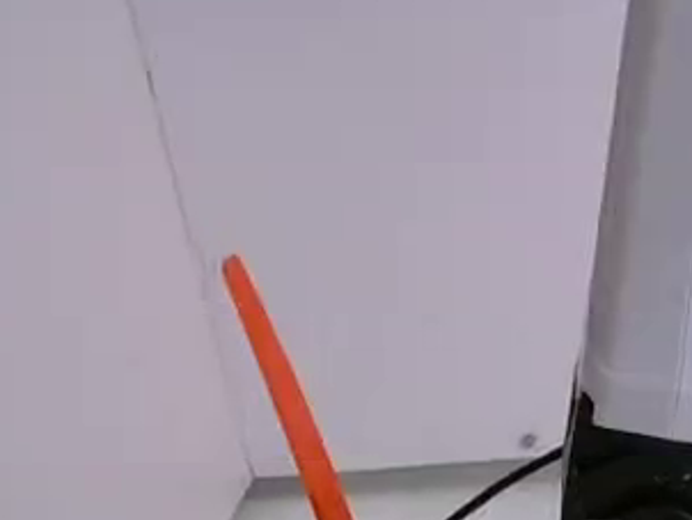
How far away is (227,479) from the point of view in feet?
3.06

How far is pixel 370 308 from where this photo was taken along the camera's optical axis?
0.89 meters

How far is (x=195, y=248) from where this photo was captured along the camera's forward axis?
90.1 centimetres

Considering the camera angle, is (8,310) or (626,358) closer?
(626,358)

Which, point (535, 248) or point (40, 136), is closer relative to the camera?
point (40, 136)

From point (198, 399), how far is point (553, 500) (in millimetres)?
362

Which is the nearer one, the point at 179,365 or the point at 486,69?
the point at 486,69

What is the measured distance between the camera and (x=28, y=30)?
0.68 metres

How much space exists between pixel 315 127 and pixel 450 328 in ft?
0.77

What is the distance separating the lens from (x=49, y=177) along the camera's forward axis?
0.68 metres

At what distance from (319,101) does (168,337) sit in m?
0.25

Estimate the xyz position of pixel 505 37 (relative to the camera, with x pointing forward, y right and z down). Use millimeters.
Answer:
(770, 139, -193)

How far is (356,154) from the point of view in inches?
32.87

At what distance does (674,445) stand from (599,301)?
0.154 ft

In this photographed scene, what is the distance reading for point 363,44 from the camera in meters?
0.80

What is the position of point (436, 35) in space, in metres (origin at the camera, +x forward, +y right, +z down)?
(0.782, 0.080, -0.197)

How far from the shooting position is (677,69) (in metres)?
0.23
